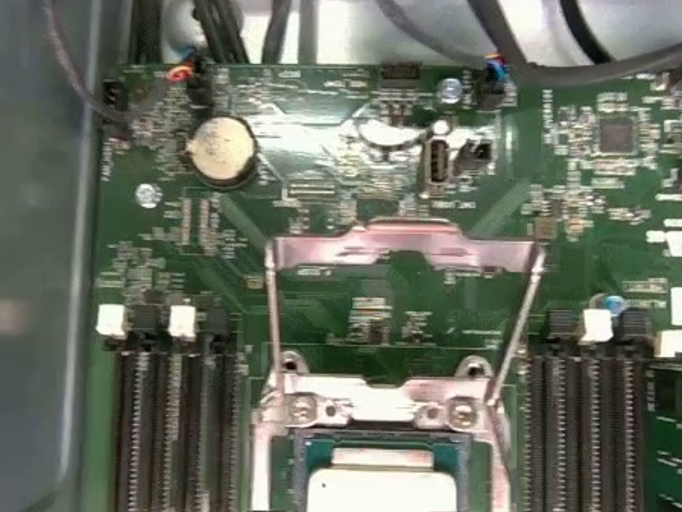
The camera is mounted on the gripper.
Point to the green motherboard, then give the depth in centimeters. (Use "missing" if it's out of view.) column 205, row 257, 18.5 cm
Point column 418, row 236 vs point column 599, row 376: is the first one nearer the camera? yes
